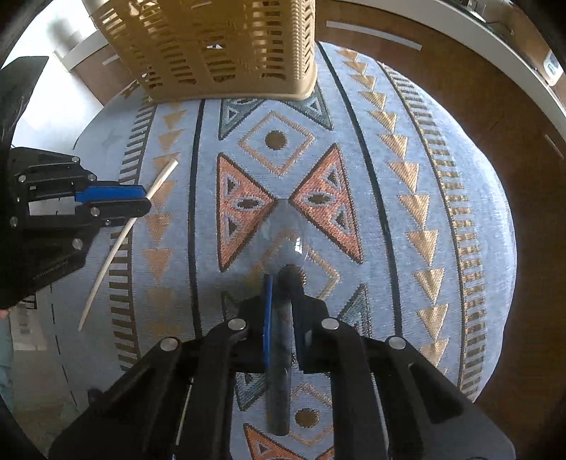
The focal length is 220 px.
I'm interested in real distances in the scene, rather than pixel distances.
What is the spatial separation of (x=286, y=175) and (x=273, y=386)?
141 millimetres

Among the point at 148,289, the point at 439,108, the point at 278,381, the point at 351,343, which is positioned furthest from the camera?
the point at 439,108

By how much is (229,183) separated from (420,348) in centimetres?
17.9

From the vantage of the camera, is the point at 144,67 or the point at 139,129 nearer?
the point at 144,67

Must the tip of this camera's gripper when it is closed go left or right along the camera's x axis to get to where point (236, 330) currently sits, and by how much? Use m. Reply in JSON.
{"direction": "left", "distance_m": 0.018}

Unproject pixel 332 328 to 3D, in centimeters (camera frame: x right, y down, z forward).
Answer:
(1.9, 3.7, 7.4)

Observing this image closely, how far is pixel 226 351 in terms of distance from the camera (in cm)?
6.4

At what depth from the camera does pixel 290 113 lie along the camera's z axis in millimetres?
162

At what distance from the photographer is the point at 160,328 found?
128 millimetres

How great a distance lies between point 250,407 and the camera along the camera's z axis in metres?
0.110

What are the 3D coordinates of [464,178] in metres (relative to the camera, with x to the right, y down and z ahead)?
(0.160, -0.045, 0.137)

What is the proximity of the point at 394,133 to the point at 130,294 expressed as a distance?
0.251 meters

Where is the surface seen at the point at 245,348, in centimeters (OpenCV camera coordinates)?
(-1.3, 4.3, 7.0)

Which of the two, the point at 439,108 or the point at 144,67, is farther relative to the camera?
the point at 439,108

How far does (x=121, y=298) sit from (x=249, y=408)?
12.9 cm

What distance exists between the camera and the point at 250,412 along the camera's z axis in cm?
10.9

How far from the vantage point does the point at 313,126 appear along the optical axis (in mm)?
157

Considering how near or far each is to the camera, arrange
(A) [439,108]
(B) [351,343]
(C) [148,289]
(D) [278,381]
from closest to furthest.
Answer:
(B) [351,343], (D) [278,381], (C) [148,289], (A) [439,108]

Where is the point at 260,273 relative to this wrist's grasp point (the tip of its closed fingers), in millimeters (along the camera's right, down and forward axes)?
(-14, -10, 4)

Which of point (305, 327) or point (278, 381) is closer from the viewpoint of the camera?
point (305, 327)

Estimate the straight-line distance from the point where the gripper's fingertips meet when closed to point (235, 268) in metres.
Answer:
0.033

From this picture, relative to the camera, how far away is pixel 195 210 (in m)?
0.147

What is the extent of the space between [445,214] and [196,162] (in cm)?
19.8

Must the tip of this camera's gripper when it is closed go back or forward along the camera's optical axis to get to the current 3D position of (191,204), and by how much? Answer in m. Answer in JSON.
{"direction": "forward", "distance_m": 0.019}

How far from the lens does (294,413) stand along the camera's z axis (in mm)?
108

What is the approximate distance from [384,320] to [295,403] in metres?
0.081

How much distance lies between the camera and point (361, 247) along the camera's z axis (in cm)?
13.2
